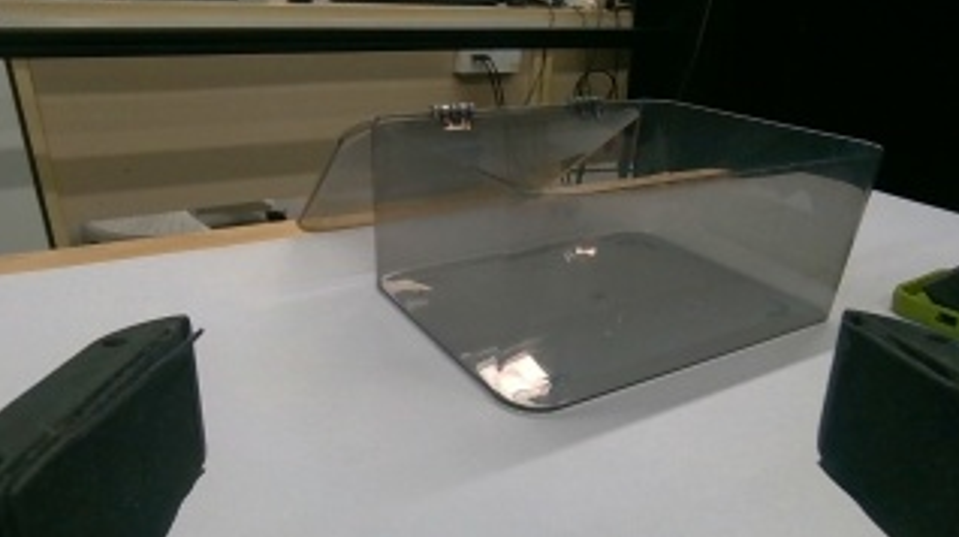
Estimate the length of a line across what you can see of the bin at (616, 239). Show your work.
Actual size ≈ 25.5 cm
Edges: (375, 254), (848, 254)
Size in pixels = 848 - 375 = 473 px
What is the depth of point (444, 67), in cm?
155.6
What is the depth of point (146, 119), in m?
1.33
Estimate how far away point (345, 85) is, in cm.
147.5
